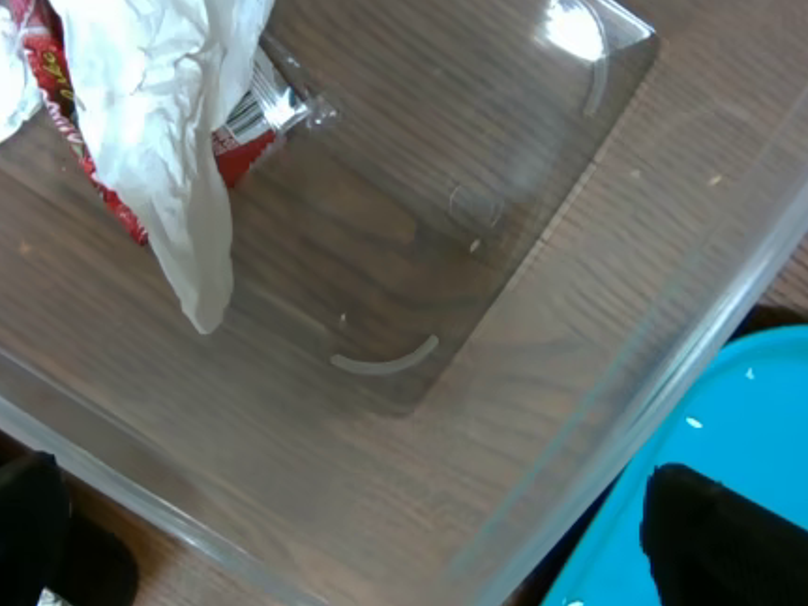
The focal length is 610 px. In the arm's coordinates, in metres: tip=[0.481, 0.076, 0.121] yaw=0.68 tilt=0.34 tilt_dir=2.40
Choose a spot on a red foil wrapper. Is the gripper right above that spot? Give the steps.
Red foil wrapper: at (55, 102)
Going straight down, the gripper lands at: (373, 324)
Error right in the image ≈ -0.090 m
Error up in the image ≈ 0.072 m
Image right, in the arm's axes = (cos(yaw), sin(yaw)) = (cos(0.68), sin(0.68)) = (0.778, 0.629)
Image up, in the arm's axes = (-sin(yaw), cos(yaw)) = (-0.629, 0.778)
Move = error right × image right + error up × image up = -0.090 × (0.778, 0.629) + 0.072 × (-0.629, 0.778) = (-0.115, -0.001) m
Goal = tip + move = (0.481, 0.076) + (-0.115, -0.001) = (0.366, 0.075) m
Length of the move = √((-0.115)² + (-0.001)²) = 0.115 m
Lined up (within 0.02 m)? 0.115 ≥ 0.02, so no
